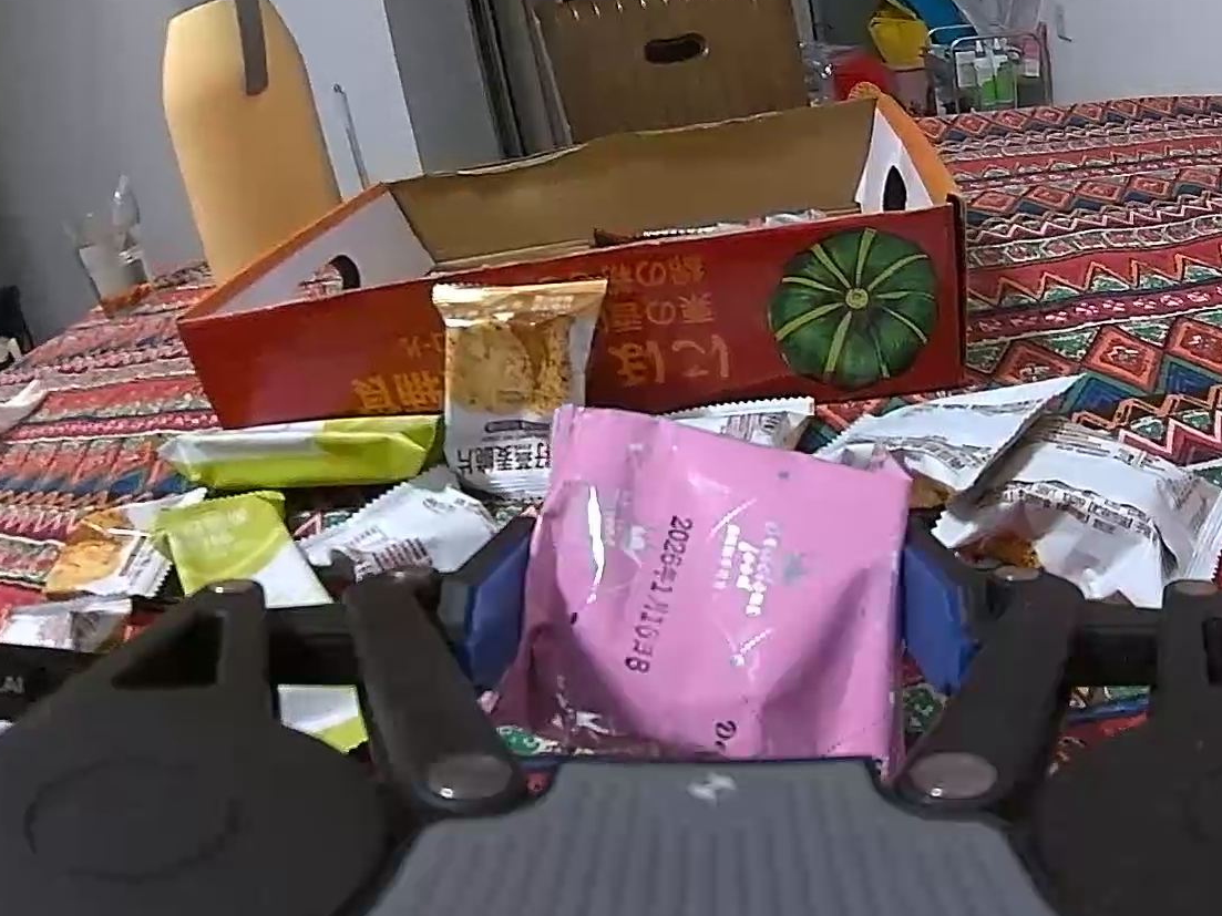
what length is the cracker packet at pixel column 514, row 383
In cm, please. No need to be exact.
7 centimeters
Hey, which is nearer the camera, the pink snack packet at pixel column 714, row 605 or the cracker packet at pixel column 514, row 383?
the pink snack packet
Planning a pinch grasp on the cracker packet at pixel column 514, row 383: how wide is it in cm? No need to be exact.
5 centimeters
